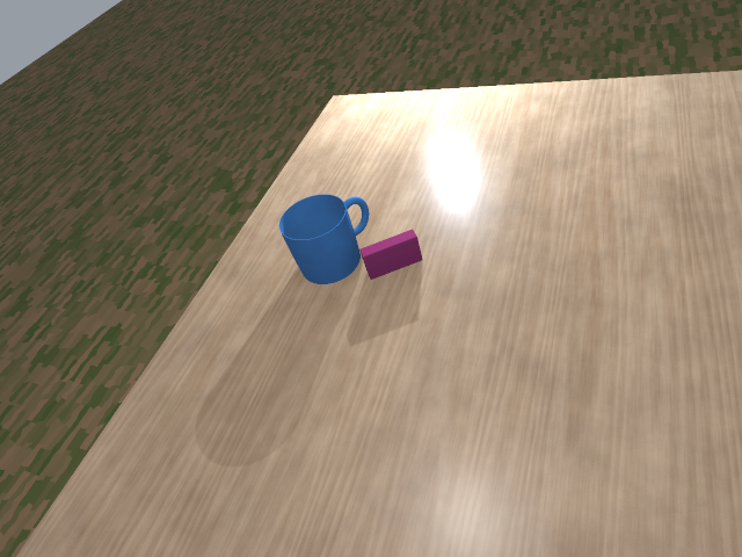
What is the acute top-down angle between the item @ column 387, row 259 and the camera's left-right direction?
~16 deg

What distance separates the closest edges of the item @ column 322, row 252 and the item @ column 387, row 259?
~1.7 centimetres

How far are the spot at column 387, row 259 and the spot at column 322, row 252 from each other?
~8.1 centimetres

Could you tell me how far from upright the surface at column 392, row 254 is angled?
~0 deg

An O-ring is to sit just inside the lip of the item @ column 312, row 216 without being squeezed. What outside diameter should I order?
~8.5 centimetres

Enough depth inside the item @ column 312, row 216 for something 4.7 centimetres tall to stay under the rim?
yes

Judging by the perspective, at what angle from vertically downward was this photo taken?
~46 deg

